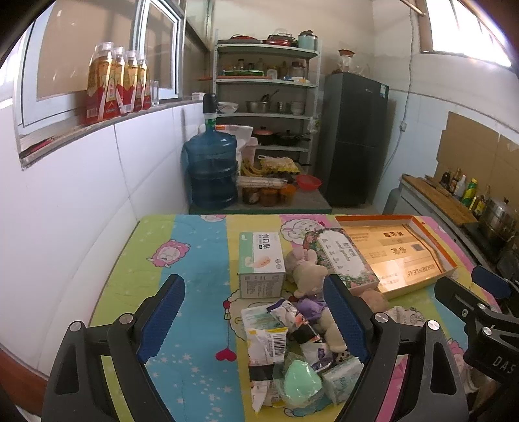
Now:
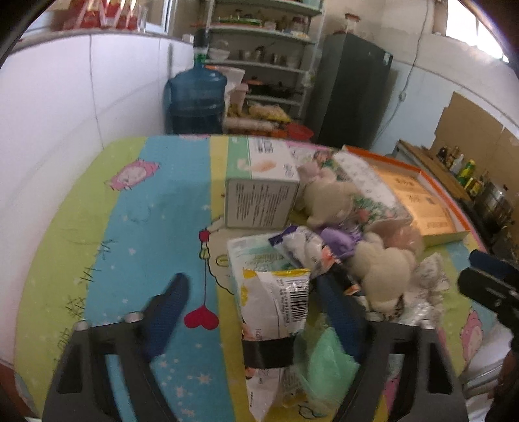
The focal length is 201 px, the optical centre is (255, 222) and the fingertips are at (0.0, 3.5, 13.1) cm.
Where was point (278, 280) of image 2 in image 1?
[268, 334]
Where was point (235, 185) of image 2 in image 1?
[244, 277]
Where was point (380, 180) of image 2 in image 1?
[354, 253]
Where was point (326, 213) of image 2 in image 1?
[305, 289]
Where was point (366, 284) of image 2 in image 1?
[327, 335]
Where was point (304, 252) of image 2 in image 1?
[285, 318]
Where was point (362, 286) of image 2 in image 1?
[324, 336]
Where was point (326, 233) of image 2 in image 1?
[304, 302]
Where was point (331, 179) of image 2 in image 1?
[313, 260]
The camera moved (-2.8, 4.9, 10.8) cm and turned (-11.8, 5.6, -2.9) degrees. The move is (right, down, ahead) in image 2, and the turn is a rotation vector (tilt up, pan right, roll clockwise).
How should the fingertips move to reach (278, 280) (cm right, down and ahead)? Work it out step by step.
Match in image 1: (268, 334)
Lens distortion: significant, but it mostly cancels in the depth
With the camera's turn undone = (268, 334) rotated by (11.8, -5.6, 2.9) degrees = (244, 285)
Shift in x = 244 - 278 = -34 px
Pixels from centre = 244 - 255 = -11 px
Depth = (focal length * move right - pixels from centre * move ahead) / shift = (201 * (-2.8) - (-11) * 10.8) / (-34) = (-562.8 - (-118.8)) / (-34) = -444 / (-34) = 13.1 cm
Right of the camera = (x - centre x) * depth / focal length = (278 - 255) * 13.1 / 201 = 1.5 cm
Down from the camera = (y - centre y) * depth / focal length = (280 - 222) * 13.1 / 201 = 3.8 cm
From the fingertips = (right, down, depth) - fingertips = (1.5, 3.8, 13.1) - (0.0, 3.5, 13.1) = (1.5, 0.3, 0.0) cm
Between the fingers? yes
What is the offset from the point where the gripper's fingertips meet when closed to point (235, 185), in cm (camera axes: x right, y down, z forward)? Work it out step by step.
Match in image 1: (244, 277)
Lens distortion: small
With the camera's turn undone = (244, 277) rotated by (11.8, -5.6, 2.9) degrees = (223, 234)
Shift in y = 234 - 185 = 49 px
Pixels from centre = 234 - 222 = 12 px
Depth = (focal length * move down - pixels from centre * move ahead) / shift = (201 * 4.9 - 12 * 10.8) / 49 = (984.9 - 129.6) / 49 = 855.3 / 49 = 17.5 cm
Right of the camera = (x - centre x) * depth / focal length = (235 - 255) * 17.5 / 201 = -1.7 cm
Down from the camera = (y - centre y) * depth / focal length = (185 - 222) * 17.5 / 201 = -3.2 cm
From the fingertips = (right, down, depth) - fingertips = (-1.7, -3.2, 17.5) - (0.0, 3.5, 13.1) = (-1.7, -6.7, 4.4) cm
Between the fingers? no
